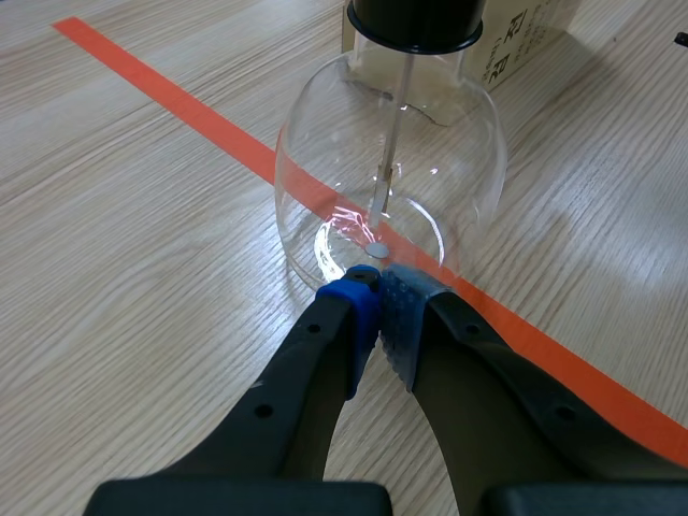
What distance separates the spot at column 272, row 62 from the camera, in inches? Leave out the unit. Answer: 11.9
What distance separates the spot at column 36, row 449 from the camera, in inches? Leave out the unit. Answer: 6.3
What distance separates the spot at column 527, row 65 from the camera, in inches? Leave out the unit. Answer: 12.4
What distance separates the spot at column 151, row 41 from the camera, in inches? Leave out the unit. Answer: 12.2
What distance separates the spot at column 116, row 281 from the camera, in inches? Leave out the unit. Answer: 7.9
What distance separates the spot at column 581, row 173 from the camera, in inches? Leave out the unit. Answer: 10.1
